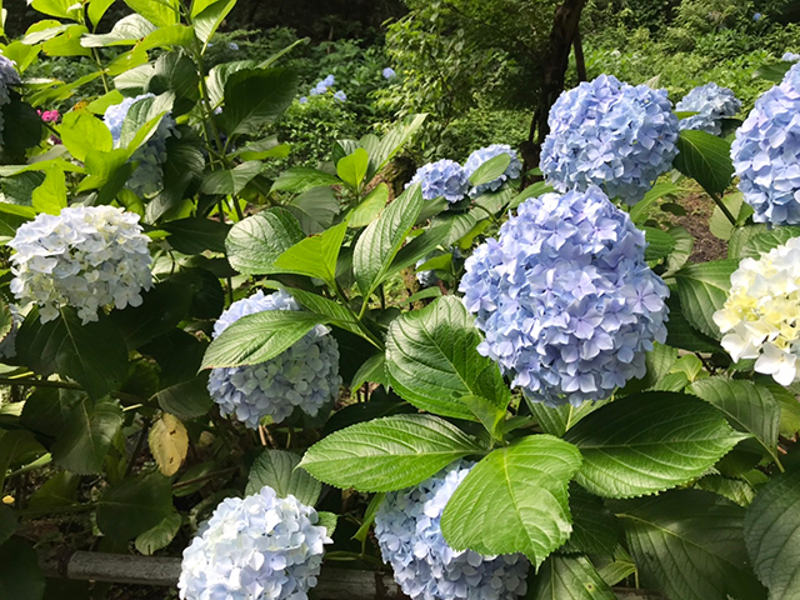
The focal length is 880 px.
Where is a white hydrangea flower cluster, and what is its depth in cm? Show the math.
Pixel: (81, 261)
Opposite edges: (11, 269), (149, 254)
Size in pixels = √((149 − 11)² + (269 − 254)²) = 139 px
Actual size ≈ 14.1 cm
Distance = focal length × actual size ÷ size in pixels = 880 × 14.1 ÷ 139 = 89.3 cm
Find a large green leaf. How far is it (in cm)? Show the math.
Pixel: (388, 453)
Opposite edges: (300, 465), (474, 440)
Size in pixels = √((474 − 300)² + (465 − 440)²) = 176 px
Actual size ≈ 14.9 cm
Distance = focal length × actual size ÷ size in pixels = 880 × 14.9 ÷ 176 = 74.5 cm
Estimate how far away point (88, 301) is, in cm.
90.5
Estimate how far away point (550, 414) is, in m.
0.804
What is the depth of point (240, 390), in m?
0.890
